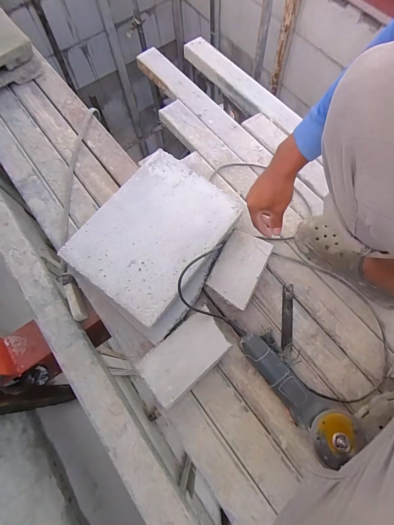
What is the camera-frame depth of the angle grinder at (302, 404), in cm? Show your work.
Edges: (251, 334), (344, 465)
Real size across the view ≈ 32.2 cm
Apparent size = sqrt((344 - 251)^2 + (465 - 334)^2) = 161 px
Focal length ≈ 290 px
Distance = focal length * real size / apparent size = 290 * 32.2 / 161 = 58.0 cm
